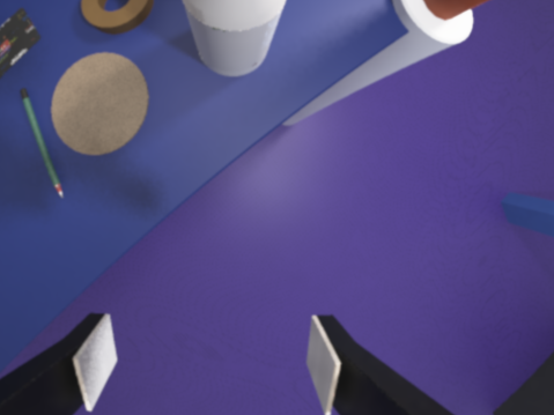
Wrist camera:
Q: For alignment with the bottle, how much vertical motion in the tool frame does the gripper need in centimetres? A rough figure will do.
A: up by 14
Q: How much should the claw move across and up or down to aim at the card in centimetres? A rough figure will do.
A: left by 22, up by 19
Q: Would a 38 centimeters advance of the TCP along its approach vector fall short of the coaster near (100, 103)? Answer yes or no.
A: No
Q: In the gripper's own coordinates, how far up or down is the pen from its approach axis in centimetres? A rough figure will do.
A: up by 9
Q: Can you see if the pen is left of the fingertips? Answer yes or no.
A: Yes
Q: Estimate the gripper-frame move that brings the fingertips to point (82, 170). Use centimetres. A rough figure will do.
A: left by 13, up by 6, forward by 19
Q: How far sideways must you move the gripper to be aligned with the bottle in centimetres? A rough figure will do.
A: right by 1
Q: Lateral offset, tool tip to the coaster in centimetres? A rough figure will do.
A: left by 11
